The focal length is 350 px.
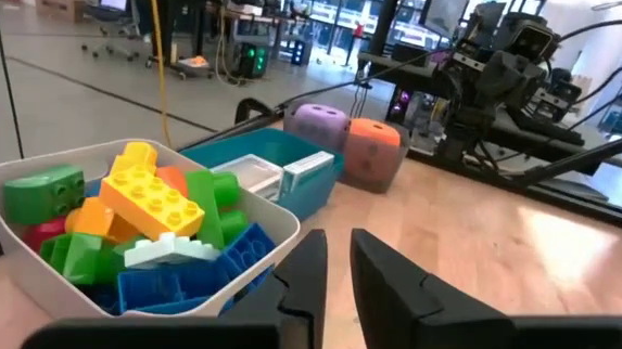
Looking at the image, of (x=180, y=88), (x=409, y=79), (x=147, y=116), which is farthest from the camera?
(x=180, y=88)

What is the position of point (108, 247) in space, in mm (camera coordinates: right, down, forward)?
(-138, 50, 234)

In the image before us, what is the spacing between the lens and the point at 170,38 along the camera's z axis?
4161 mm

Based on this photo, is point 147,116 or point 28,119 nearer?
point 28,119

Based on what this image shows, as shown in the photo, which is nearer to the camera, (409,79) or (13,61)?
(409,79)

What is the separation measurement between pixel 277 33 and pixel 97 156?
499.6 centimetres

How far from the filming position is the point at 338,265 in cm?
36.0

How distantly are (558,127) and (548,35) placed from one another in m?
0.500

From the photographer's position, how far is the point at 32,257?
0.206 meters

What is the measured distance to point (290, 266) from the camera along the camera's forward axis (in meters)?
0.078

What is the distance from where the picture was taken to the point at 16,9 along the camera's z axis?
196.21 inches

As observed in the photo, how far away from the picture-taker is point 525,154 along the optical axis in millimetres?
933

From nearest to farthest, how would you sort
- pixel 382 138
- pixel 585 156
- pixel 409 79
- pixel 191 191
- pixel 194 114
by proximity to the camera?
pixel 191 191, pixel 382 138, pixel 585 156, pixel 409 79, pixel 194 114

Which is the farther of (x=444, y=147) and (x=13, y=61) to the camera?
(x=13, y=61)

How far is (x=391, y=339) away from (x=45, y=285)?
0.777 feet

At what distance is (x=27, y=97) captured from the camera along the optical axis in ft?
8.627

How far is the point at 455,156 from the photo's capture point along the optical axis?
71.4 centimetres

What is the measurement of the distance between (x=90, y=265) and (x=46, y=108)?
9.689 feet

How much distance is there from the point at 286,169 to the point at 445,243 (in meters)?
0.230

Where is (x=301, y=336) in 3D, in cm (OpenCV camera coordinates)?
(-0.1, 1.9, 4.1)

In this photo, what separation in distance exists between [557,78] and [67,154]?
61.8 centimetres

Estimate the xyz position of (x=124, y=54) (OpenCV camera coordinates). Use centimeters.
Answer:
(-235.5, -151.4, 437.3)

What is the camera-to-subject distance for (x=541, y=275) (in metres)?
0.430
